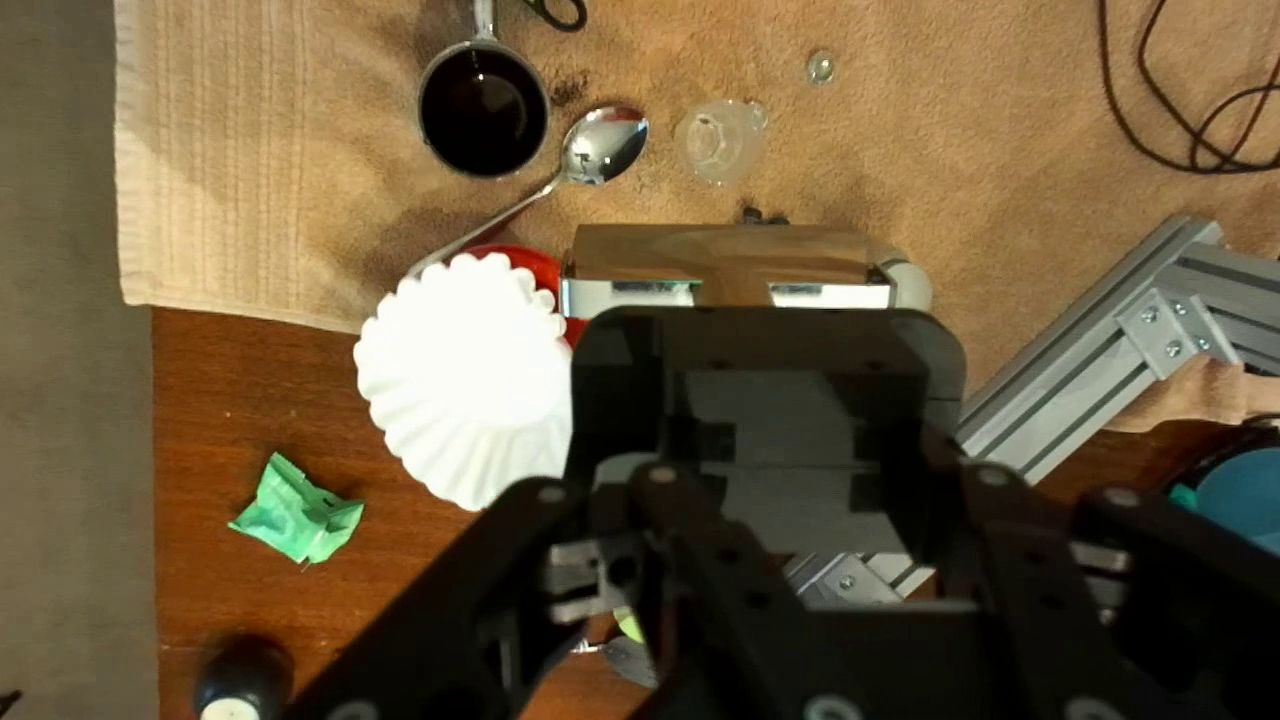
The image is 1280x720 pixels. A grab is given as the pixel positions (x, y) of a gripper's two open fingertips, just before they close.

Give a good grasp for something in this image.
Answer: [[563, 107], [608, 195]]

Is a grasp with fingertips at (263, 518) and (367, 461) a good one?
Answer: No

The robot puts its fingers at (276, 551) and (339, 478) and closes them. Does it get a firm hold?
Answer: Yes

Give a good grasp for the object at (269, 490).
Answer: [[244, 483], [363, 535]]

